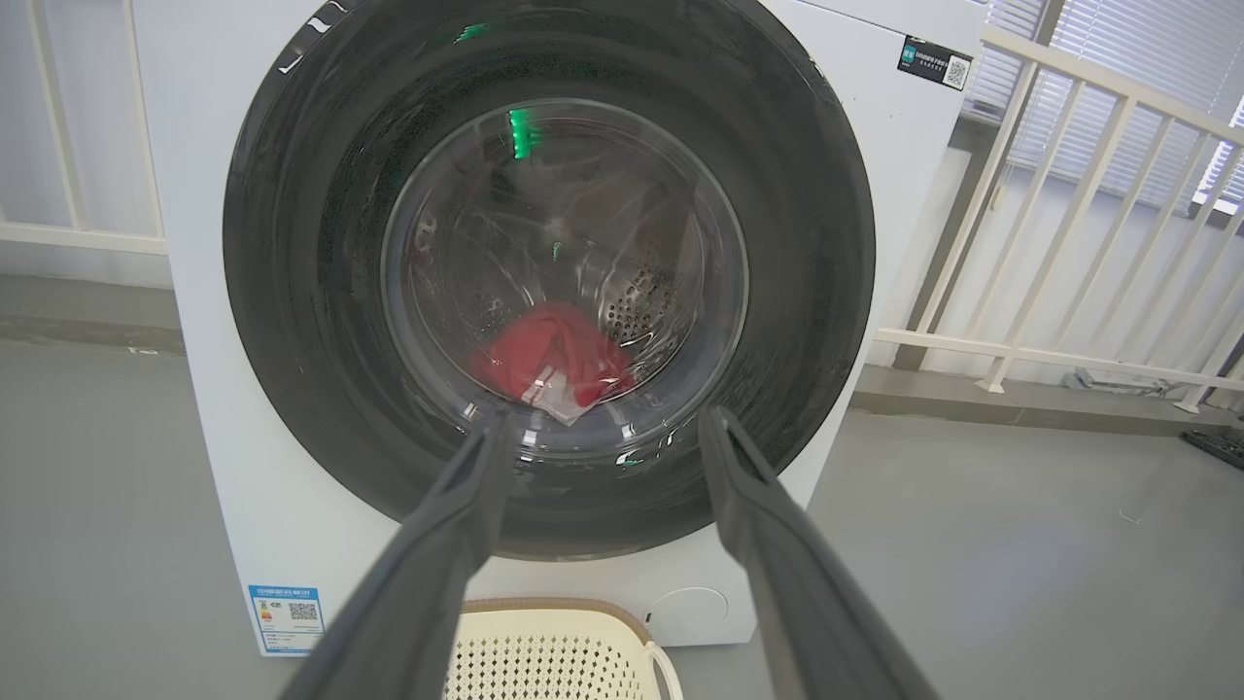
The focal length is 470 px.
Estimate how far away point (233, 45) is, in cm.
27.1
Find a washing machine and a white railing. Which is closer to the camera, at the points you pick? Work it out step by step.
Washing machine: at (460, 166), depth ≈ 34.9 cm
White railing: at (1133, 361), depth ≈ 138.6 cm
Depths: 34.9 < 138.6
Closer to the camera: washing machine
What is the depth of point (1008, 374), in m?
1.42
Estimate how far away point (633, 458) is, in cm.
42.6
